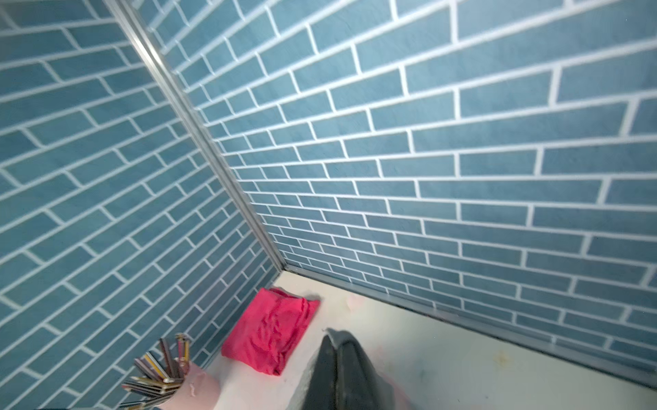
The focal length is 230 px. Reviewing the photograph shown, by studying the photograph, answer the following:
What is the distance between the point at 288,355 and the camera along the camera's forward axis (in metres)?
0.581

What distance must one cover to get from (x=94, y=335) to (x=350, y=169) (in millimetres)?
643

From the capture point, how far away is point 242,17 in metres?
0.365

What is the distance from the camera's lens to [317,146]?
450 millimetres

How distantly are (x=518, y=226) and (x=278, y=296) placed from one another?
0.612m

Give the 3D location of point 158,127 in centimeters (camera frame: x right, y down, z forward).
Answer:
(-42.7, -19.6, 56.1)

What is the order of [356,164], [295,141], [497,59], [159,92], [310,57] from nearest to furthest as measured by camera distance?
[497,59], [310,57], [356,164], [295,141], [159,92]

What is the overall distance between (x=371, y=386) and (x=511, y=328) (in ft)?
1.859

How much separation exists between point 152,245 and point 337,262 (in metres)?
0.481

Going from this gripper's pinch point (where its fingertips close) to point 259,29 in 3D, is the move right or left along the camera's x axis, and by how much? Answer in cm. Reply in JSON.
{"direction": "left", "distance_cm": 11.5}

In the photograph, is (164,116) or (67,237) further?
(164,116)

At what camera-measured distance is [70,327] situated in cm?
47.0

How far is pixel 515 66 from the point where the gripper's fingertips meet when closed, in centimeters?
31.1

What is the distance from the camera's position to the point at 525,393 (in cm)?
40.0

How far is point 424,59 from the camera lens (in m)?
0.278

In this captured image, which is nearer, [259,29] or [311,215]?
[259,29]

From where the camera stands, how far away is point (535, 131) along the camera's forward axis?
0.268 meters

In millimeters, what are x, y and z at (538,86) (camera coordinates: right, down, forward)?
(215, -125, 243)

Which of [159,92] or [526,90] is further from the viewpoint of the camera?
[159,92]

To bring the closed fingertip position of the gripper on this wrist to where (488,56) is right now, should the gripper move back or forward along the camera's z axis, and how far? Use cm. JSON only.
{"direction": "forward", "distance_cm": 15.4}

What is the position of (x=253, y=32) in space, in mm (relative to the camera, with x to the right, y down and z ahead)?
(-130, -273, 372)

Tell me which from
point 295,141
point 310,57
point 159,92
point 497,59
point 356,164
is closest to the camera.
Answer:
point 497,59

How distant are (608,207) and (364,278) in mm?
493

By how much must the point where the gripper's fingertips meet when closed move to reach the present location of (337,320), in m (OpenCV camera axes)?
(0.010, 0.219, 0.528)

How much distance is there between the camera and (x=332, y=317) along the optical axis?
63.2cm

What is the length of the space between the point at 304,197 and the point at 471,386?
495 millimetres

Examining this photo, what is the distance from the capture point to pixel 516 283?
41.3 cm
